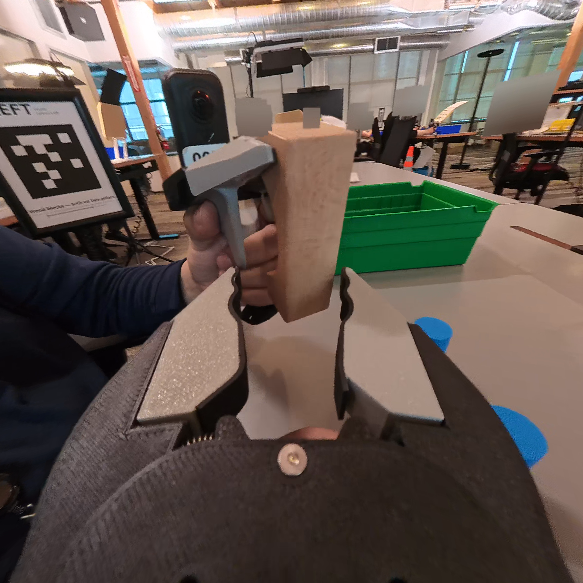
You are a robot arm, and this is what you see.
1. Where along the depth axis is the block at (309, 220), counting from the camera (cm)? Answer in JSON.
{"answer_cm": 10.3}
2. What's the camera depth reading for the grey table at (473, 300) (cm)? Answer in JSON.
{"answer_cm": 33.3}
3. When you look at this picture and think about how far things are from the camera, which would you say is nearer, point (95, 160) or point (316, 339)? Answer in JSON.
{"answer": "point (316, 339)"}
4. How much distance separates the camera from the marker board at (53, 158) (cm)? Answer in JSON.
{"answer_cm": 60.4}
